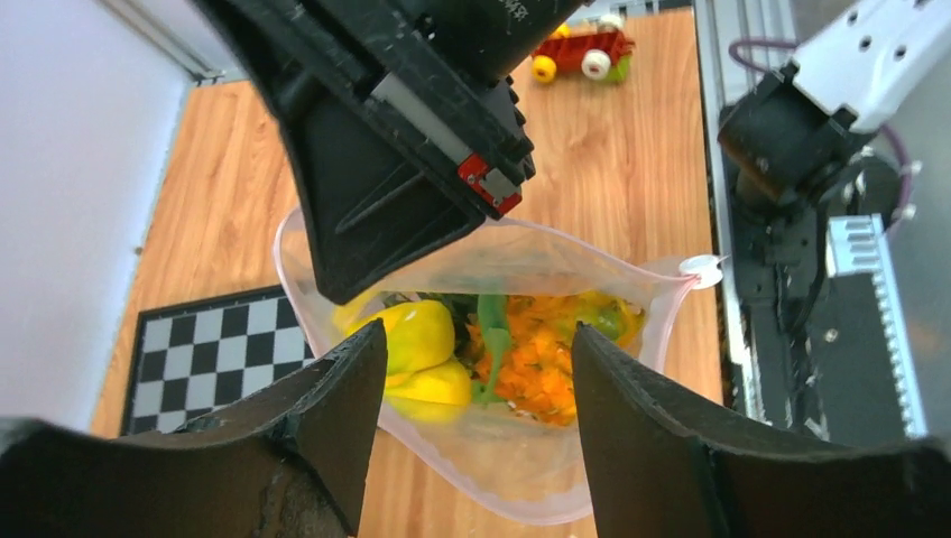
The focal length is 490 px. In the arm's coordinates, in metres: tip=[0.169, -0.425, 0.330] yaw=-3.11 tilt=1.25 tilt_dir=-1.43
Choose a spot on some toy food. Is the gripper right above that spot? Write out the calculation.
Toy food: pixel (505, 353)
Going straight down, the gripper lands at: (556, 381)
Error right in the image ≈ -0.028 m
Error up in the image ≈ 0.016 m
Image right, in the arm's axes = (cos(yaw), sin(yaw)) = (cos(-3.11), sin(-3.11)) = (-1.000, -0.032)
Image up, in the arm's axes = (-sin(yaw), cos(yaw)) = (0.032, -1.000)
Move = error right × image right + error up × image up = -0.028 × (-1.000, -0.032) + 0.016 × (0.032, -1.000) = (0.029, -0.015) m
Goal = tip + move = (0.169, -0.425) + (0.029, -0.015) = (0.198, -0.440) m
Length of the move = √(0.029² + (-0.015)²) = 0.033 m
Lined up (within 0.02 m)? 0.033 ≥ 0.02, so no
